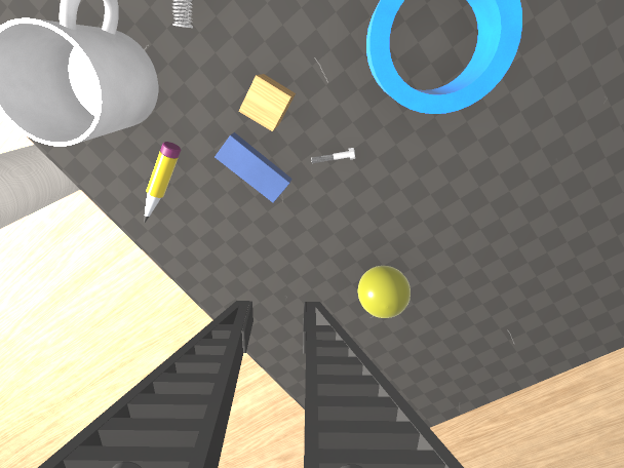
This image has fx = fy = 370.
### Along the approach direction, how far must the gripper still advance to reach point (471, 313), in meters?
Approx. 0.231 m.

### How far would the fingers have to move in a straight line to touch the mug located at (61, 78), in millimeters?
Around 329 mm, I'd say.

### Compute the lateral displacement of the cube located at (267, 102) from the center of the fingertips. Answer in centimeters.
Maybe 2.5 cm left.

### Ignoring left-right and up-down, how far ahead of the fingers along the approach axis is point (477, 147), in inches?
About 9.1 in, forward only.

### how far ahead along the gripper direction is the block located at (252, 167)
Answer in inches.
About 9.1 in, forward only.

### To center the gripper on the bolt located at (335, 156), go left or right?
I'd say right.

